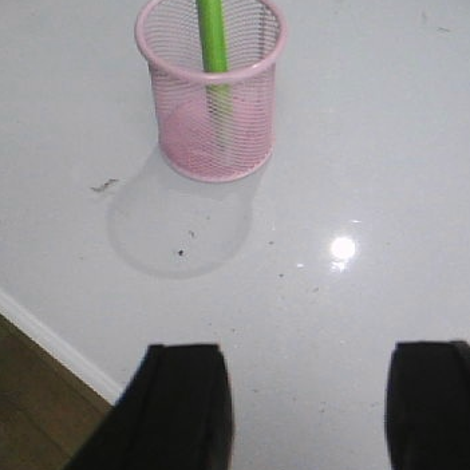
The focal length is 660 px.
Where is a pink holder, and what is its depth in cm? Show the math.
Location: (214, 117)
Edge pixels: (151, 83), (273, 83)
Span in pixels = 273 − 151 = 122 px
Real span ≈ 7.2 cm
Depth = focal length × real span ÷ span in pixels = 660 × 7.2 ÷ 122 = 39.0 cm
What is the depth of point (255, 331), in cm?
38.9
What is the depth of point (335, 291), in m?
0.41
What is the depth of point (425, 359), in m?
0.11
